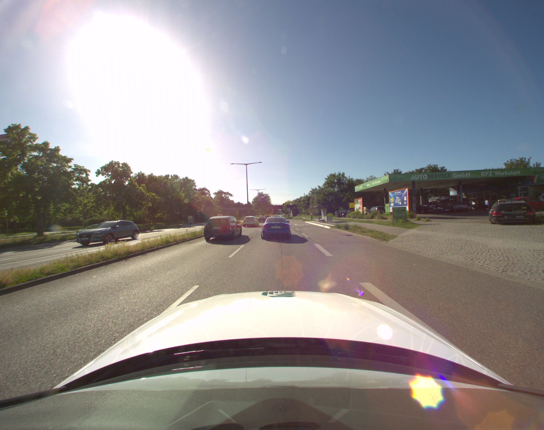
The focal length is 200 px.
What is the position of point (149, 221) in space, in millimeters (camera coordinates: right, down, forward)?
(-36991, 2331, 59468)

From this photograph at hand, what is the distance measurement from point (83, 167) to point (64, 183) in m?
4.33

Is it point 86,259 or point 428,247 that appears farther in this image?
point 428,247

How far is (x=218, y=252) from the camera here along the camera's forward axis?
8655mm

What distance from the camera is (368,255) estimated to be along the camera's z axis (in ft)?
24.4

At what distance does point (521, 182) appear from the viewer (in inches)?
1114

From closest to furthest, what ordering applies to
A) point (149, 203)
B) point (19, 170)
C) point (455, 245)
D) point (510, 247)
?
point (510, 247) < point (455, 245) < point (19, 170) < point (149, 203)

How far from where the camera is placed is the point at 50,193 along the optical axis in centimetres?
2128

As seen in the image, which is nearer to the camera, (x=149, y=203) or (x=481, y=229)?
(x=481, y=229)

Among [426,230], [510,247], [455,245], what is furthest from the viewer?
[426,230]

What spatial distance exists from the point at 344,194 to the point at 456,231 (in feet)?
170

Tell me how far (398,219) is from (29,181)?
1415 inches

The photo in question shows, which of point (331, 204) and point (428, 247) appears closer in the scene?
point (428, 247)

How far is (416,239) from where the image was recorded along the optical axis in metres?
10.5

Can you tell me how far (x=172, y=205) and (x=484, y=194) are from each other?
60656 millimetres

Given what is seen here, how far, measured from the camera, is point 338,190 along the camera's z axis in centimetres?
6021

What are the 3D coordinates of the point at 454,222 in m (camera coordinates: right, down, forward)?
(14.80, 0.68, 16.86)

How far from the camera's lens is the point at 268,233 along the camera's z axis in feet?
38.7

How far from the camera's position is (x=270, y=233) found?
11.8 metres

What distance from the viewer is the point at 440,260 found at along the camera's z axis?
6.59 meters

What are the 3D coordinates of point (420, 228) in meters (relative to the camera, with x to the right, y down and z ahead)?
(10.50, 1.02, 14.77)

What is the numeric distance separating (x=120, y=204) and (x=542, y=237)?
42470 mm

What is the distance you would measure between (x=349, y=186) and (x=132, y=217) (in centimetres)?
6427
